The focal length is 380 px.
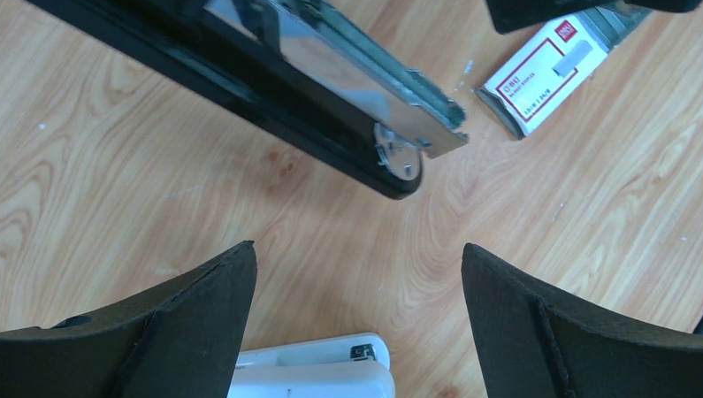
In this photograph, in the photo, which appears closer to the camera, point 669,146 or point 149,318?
point 149,318

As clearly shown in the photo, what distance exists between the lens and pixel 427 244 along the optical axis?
0.738 ft

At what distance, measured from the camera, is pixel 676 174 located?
0.230 metres

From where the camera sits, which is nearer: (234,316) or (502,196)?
(234,316)

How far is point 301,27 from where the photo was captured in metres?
0.088

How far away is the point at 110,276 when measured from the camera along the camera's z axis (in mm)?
218

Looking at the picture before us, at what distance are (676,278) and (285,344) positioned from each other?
24.6cm

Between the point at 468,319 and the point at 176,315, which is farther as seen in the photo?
the point at 468,319

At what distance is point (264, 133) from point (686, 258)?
10.66 inches

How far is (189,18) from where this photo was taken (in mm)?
91

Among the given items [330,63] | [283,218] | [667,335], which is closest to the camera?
[667,335]

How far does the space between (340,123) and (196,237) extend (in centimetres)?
13.5

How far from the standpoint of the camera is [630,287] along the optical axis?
0.230 m

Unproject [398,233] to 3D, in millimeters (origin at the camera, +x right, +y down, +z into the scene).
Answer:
(28, 21, 224)

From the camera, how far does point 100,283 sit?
0.218 meters

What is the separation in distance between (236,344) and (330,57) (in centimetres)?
9.4

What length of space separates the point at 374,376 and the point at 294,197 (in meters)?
0.105

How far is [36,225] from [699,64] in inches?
15.87

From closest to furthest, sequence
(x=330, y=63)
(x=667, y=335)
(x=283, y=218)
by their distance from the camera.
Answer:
(x=667, y=335), (x=330, y=63), (x=283, y=218)

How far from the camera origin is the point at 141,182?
0.218 meters

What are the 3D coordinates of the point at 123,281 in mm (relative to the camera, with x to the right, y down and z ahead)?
(-130, 47, 218)

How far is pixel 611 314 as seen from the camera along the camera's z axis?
3.24 inches

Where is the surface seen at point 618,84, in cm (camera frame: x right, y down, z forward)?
(16.3, -7.0, 22.8)
